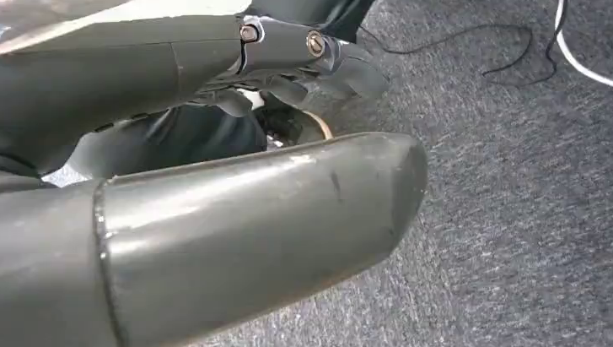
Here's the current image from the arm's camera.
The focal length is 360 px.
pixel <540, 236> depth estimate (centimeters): 61.7
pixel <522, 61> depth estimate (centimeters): 79.2
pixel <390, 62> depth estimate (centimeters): 97.7
